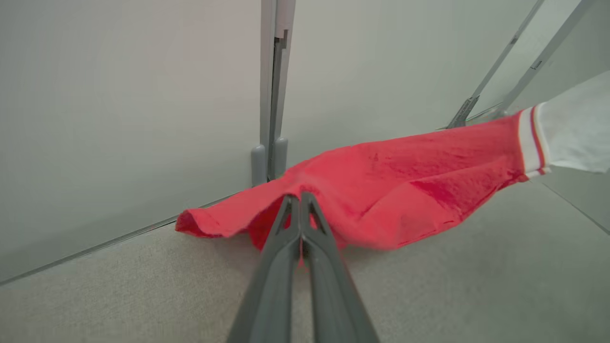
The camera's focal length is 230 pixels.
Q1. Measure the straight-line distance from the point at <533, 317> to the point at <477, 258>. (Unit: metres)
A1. roughly 0.095 metres

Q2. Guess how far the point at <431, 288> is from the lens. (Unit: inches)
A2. Close to 11.4 inches.

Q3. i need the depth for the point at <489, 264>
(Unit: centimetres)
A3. Roughly 33.5 centimetres.

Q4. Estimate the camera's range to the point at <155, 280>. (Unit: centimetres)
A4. 25.0 centimetres or so.

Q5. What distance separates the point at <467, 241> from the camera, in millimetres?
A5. Around 357 millimetres.

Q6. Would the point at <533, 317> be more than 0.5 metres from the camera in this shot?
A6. No

